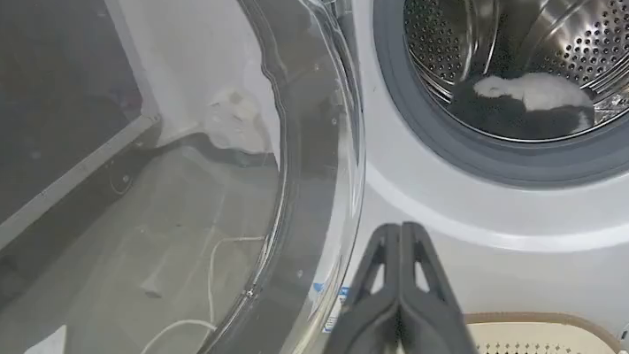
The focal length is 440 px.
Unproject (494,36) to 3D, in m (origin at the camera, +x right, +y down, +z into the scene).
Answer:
(0.310, -0.246, 0.726)

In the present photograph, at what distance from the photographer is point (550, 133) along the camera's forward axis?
19.98 inches

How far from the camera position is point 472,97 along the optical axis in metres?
0.570

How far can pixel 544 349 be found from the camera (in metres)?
0.497

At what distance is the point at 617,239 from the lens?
426 mm

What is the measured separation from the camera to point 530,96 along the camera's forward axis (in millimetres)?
555

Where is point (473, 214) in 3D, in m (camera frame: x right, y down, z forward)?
(0.187, 0.045, 0.492)

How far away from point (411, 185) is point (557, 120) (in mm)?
215

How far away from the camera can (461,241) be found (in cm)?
49.7

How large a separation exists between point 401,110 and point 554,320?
0.320 meters

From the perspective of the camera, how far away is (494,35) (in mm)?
727

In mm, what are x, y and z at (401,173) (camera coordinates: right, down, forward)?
(99, -4, 498)

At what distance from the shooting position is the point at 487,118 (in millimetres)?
551

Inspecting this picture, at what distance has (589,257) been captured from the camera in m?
0.447

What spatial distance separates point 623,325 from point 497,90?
14.01 inches

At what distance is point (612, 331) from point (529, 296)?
130mm
